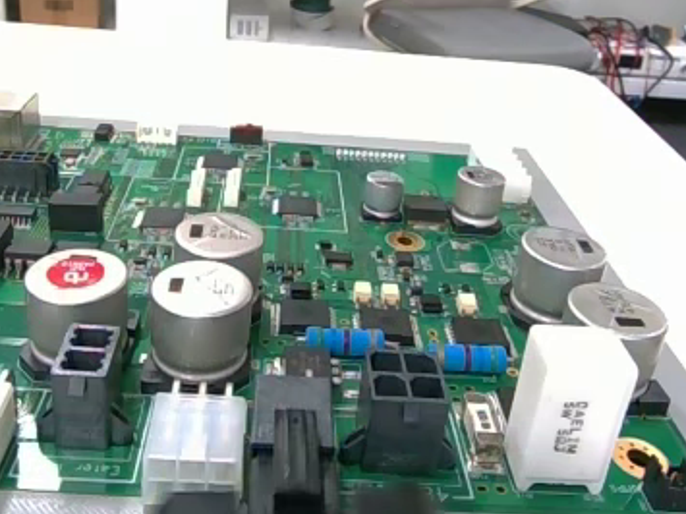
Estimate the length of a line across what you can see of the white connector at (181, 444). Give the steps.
Actual size: about 1.5 cm
Edges: (144, 443), (245, 448)
Apparent size = sqrt((245 - 144)^2 + (448 - 443)^2) = 101 px
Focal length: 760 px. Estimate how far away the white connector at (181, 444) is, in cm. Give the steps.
Distance = focal length * actual size / apparent size = 760 * 1.5 / 101 = 11.3 cm
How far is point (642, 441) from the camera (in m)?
0.14
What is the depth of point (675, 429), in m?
0.14
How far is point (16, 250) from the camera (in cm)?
16.7
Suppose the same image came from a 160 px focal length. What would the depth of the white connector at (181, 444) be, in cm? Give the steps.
Distance = focal length * actual size / apparent size = 160 * 1.5 / 101 = 2.4 cm
